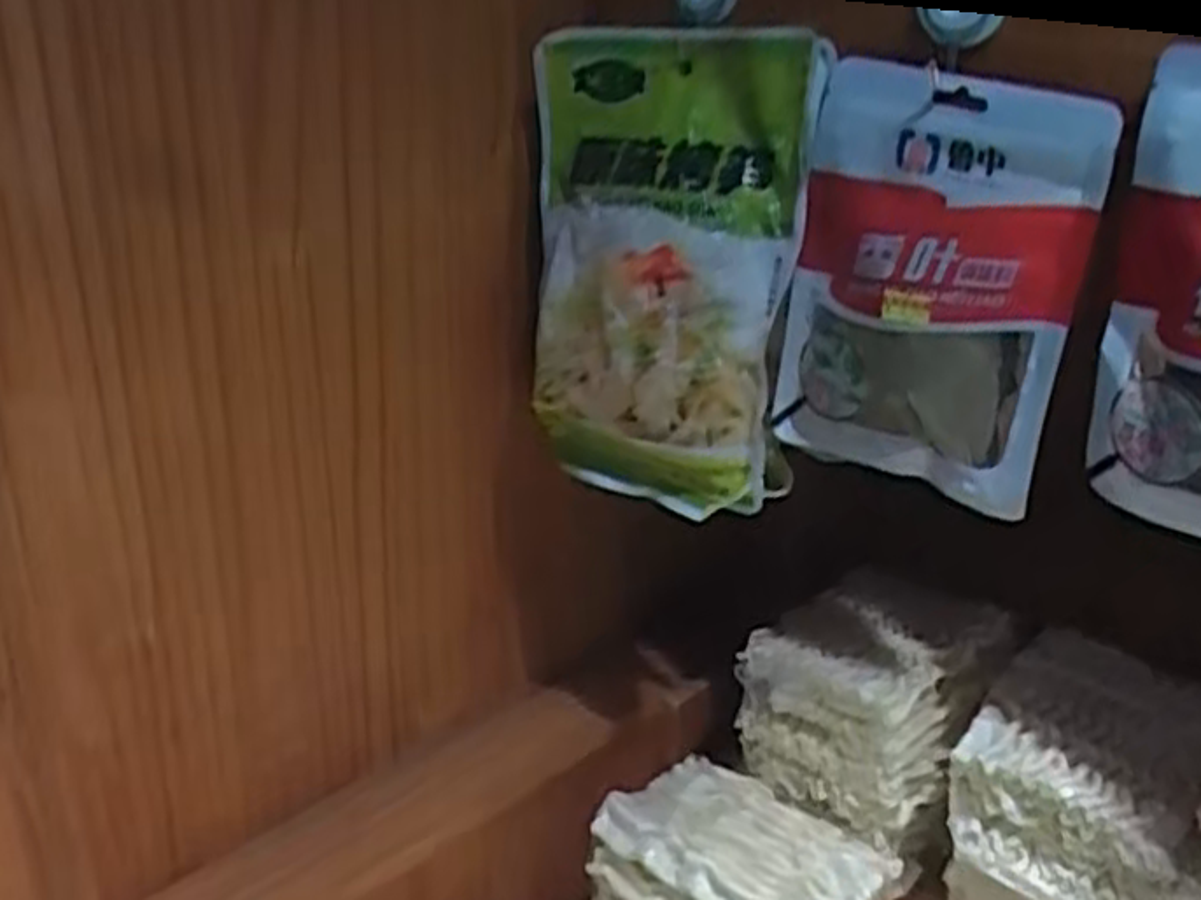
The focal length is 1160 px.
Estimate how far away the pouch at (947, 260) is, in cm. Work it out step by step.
Edge pixels: (985, 79), (886, 474)
Actual size ≈ 17.0 cm
Apparent size = √((985 - 886)² + (474 - 79)²) = 407 px
Depth = focal length × actual size / apparent size = 1160 × 17.0 / 407 = 48.5 cm
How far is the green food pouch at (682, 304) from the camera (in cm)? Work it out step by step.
Edge pixels: (698, 27), (694, 522)
Actual size ≈ 23.2 cm
Apparent size = √((698 - 694)² + (522 - 27)²) = 495 px
Depth = focal length × actual size / apparent size = 1160 × 23.2 / 495 = 54.4 cm
